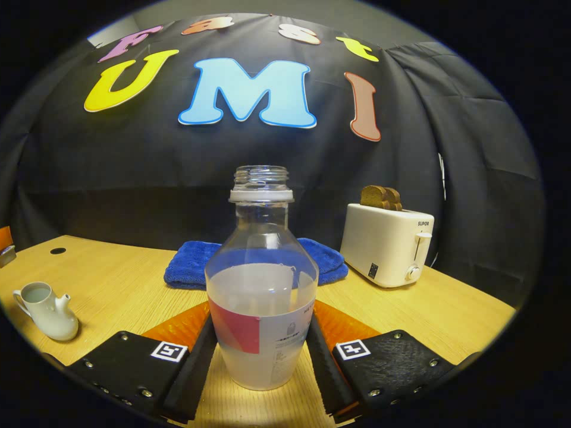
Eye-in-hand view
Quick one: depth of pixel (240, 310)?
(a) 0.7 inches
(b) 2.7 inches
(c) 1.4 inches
(b)
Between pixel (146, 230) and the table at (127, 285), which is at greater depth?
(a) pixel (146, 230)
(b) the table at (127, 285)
(a)
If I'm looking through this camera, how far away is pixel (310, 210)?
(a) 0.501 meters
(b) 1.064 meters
(a)
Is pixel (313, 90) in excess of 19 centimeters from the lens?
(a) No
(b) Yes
(b)
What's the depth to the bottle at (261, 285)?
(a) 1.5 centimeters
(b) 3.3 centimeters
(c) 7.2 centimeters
(c)
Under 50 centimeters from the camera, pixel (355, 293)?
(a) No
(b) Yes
(b)
